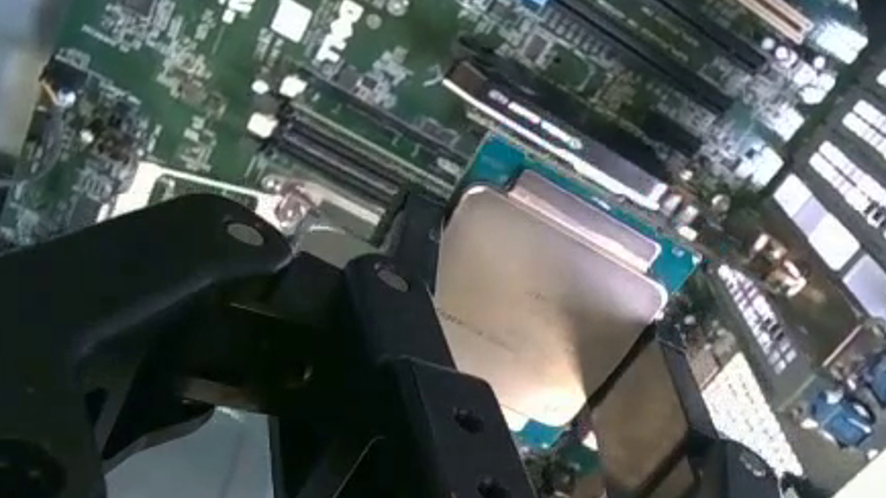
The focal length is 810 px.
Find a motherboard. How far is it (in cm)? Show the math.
Location: (311, 17)
Edges: (63, 39), (861, 34)
Span in the image = sqrt((861 - 63)^2 + (39 - 34)^2) = 798 px
Actual span: about 32.1 cm
Depth = focal length * actual span / span in the image = 810 * 32.1 / 798 = 32.6 cm
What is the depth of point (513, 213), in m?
0.137
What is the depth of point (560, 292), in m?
0.140
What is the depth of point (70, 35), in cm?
31.6
